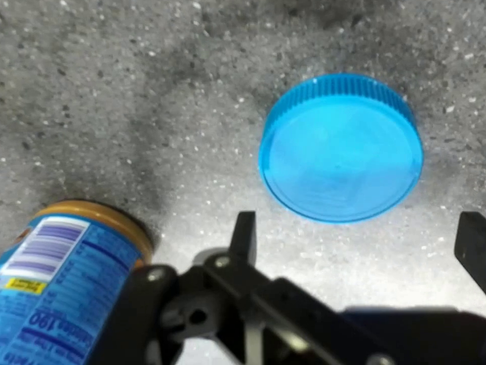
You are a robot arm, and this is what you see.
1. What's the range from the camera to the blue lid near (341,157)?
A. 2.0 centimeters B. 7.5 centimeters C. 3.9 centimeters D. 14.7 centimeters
D
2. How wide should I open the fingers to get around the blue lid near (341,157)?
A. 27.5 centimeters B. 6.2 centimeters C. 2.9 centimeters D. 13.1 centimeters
B
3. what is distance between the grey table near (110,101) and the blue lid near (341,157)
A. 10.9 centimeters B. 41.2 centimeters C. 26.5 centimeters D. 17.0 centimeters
A
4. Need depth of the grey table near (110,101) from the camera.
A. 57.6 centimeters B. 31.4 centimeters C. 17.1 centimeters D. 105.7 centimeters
C
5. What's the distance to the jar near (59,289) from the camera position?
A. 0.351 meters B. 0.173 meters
B
